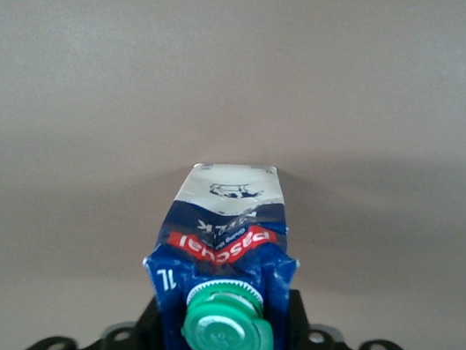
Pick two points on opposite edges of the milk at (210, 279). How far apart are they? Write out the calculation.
Physical size ~ 5.3 cm
Edge pixels: (151, 279), (292, 279)
Apparent size = 292 - 151 = 141 px
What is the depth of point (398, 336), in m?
0.353
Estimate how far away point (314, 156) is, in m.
0.309
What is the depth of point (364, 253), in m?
0.331
